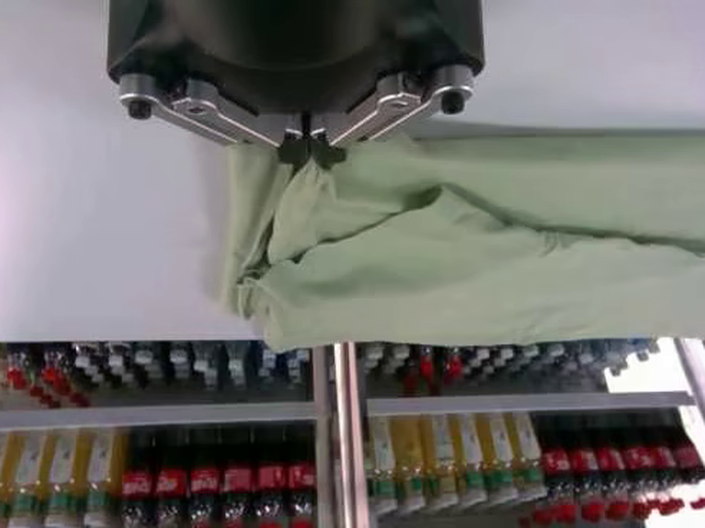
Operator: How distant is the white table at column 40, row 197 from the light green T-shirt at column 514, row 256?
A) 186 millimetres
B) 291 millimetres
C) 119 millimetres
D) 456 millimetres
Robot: B
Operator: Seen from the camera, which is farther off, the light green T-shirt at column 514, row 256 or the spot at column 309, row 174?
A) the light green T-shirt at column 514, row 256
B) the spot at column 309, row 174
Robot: A
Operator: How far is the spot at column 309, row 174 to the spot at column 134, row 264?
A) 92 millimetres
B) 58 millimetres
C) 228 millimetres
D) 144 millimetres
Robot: D
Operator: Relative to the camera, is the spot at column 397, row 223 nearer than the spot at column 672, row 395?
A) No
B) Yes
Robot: B
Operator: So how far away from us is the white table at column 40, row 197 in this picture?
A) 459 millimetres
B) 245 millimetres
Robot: B
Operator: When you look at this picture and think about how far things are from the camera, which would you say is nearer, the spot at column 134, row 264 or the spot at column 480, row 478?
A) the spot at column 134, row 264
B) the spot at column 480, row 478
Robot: A
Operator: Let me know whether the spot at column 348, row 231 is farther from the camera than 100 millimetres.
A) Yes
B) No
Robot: A
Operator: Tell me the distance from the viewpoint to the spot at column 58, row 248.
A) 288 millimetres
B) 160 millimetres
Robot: A
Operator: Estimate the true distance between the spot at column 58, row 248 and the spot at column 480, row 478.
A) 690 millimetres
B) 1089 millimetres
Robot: B
